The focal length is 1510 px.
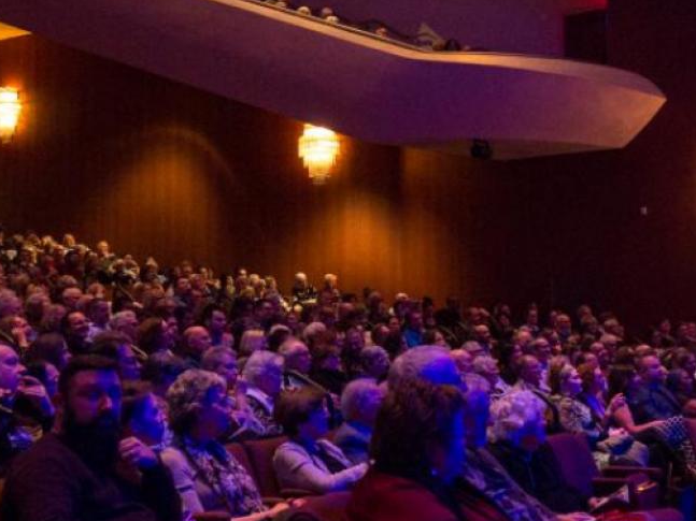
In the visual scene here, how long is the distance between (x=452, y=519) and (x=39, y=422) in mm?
1705

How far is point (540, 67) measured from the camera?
11.4 m

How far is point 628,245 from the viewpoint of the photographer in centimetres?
1244

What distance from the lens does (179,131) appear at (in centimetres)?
1429

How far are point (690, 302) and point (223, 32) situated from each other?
428cm

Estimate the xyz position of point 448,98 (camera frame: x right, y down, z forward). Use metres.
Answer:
(0.80, -1.26, 11.71)

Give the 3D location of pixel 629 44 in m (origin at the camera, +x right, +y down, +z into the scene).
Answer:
(2.40, -1.83, 12.59)

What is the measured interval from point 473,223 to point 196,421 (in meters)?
9.34

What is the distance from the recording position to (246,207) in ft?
46.5

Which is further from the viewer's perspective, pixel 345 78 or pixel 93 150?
pixel 93 150

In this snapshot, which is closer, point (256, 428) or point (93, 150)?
point (256, 428)

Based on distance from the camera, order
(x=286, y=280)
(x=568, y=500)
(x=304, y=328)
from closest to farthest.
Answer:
(x=568, y=500) < (x=304, y=328) < (x=286, y=280)

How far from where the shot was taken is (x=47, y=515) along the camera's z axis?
3.14 m

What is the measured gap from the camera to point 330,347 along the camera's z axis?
775 centimetres

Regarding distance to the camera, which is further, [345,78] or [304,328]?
[345,78]

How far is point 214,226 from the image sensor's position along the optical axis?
1421 centimetres

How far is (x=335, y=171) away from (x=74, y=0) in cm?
300

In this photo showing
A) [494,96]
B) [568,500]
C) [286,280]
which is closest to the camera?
[568,500]

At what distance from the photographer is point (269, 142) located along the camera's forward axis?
46.2ft

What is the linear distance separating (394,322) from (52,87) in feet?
19.3

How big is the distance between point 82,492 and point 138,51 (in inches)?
361

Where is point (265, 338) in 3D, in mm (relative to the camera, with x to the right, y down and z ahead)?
(-399, 397, 7728)

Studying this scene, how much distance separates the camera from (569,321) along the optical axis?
11.4 meters
